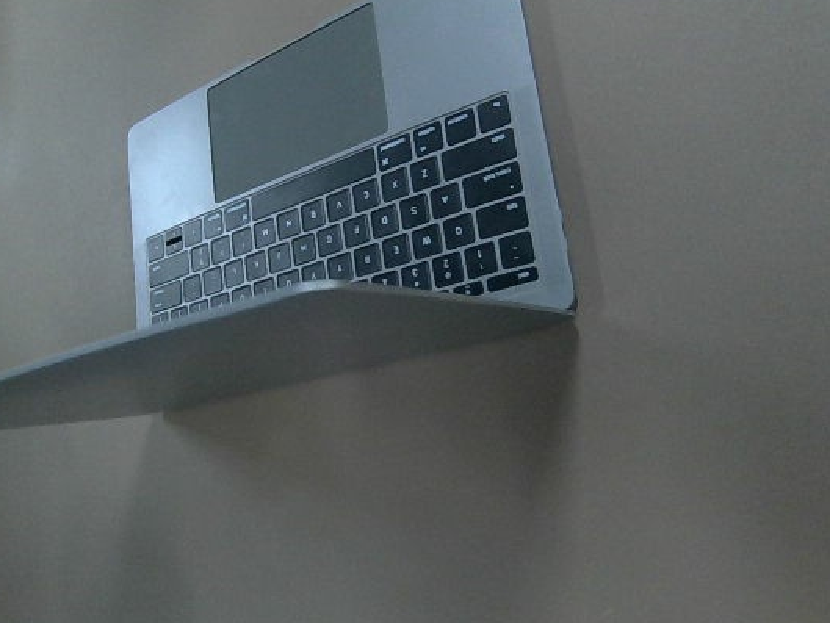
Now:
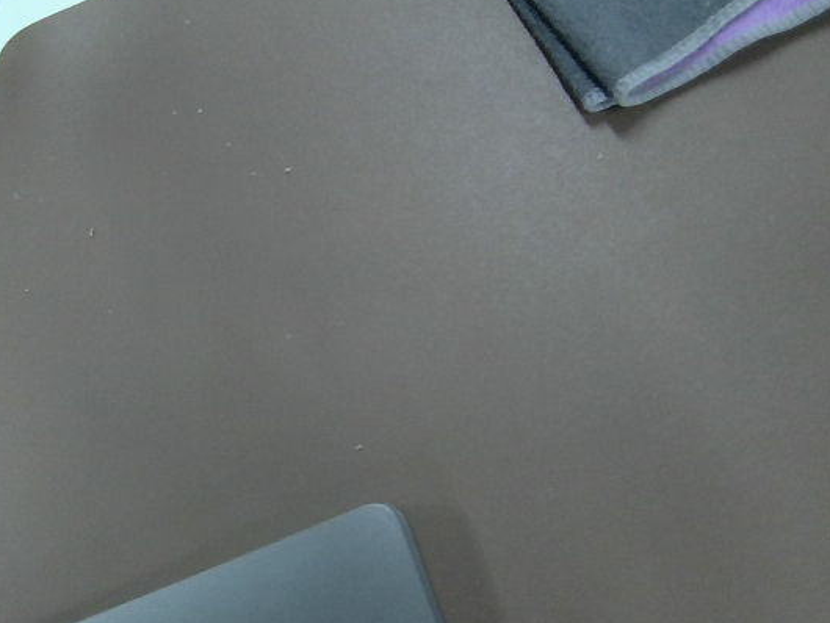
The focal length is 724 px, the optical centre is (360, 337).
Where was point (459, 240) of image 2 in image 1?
out of view
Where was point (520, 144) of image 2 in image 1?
out of view
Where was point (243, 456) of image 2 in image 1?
out of view
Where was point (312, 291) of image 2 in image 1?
out of view
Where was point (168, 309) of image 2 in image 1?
out of view
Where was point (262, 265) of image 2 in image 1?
out of view
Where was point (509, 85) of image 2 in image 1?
out of view
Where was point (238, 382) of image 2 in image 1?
out of view
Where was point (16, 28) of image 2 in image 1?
out of view
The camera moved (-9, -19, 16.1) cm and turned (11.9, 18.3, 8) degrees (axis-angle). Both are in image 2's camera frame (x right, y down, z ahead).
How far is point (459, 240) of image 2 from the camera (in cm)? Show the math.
Same point in image 1: out of view, so can't triangulate
Estimated depth ~ 28.3 cm
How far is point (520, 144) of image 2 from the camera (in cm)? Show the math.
Same point in image 1: out of view, so can't triangulate
Estimated depth ~ 28.5 cm
